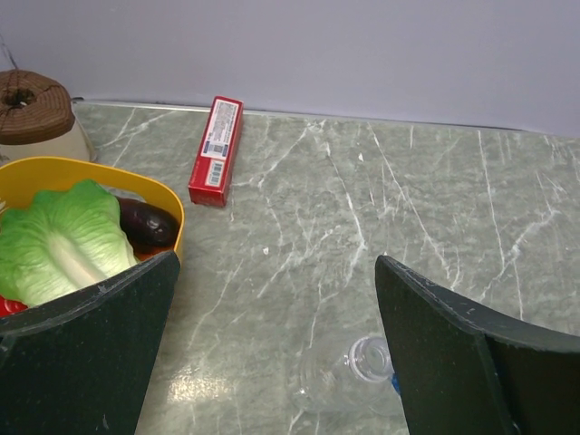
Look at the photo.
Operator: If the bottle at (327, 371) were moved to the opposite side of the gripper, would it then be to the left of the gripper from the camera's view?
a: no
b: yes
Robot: b: yes
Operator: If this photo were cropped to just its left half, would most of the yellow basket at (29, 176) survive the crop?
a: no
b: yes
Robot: b: yes
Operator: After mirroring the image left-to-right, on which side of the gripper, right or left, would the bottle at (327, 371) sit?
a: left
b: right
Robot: a: left
